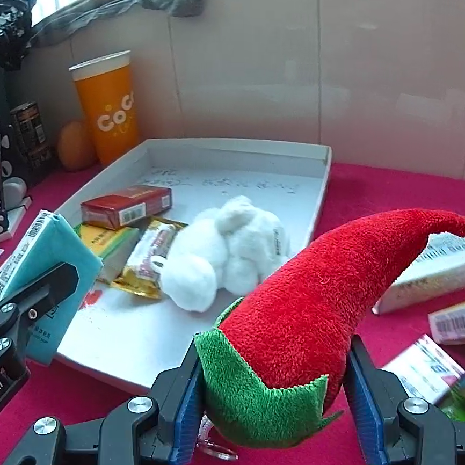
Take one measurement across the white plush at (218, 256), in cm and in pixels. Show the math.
Physical span: about 8.7 cm
Opposite edges: (171, 298), (270, 212)
Span in pixels = sqrt((270 - 171)^2 + (298 - 212)^2) = 131 px
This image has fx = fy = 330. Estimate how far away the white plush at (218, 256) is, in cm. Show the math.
Depth = focal length * physical span / span in pixels = 330 * 8.7 / 131 = 21.9 cm
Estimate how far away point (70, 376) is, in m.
0.194
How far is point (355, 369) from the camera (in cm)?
9.4
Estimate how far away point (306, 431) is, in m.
0.088
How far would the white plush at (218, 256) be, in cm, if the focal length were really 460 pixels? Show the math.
Depth = focal length * physical span / span in pixels = 460 * 8.7 / 131 = 30.5 cm
